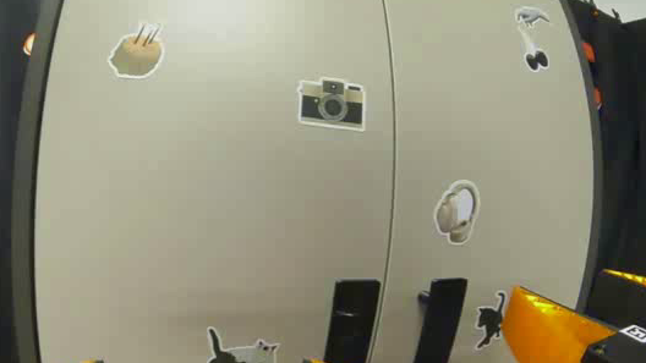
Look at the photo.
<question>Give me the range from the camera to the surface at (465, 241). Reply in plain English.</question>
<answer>The range from the camera to the surface at (465, 241) is 30.3 centimetres.</answer>
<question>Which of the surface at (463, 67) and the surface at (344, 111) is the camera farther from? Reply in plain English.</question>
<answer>Ranking the surface at (463, 67) and the surface at (344, 111) by depth, the farther comes out as the surface at (463, 67).</answer>
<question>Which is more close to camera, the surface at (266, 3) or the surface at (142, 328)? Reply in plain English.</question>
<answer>The surface at (266, 3) and the surface at (142, 328) differ in depth, and the closer of them is the surface at (142, 328).</answer>
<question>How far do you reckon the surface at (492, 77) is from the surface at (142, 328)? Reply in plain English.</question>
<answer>Measured in 3D, the distance from the surface at (492, 77) to the surface at (142, 328) is 36.5 centimetres.</answer>
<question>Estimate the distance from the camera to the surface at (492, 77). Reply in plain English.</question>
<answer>Looking through the camera, the surface at (492, 77) is about 32.4 centimetres away.</answer>
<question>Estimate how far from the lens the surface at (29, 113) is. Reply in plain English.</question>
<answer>From where the picture was taken, the surface at (29, 113) is about 20.3 centimetres away.</answer>
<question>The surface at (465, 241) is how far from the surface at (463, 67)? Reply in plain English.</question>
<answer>distance from the surface at (463, 67) to the surface at (465, 241) is roughly 16.1 centimetres</answer>
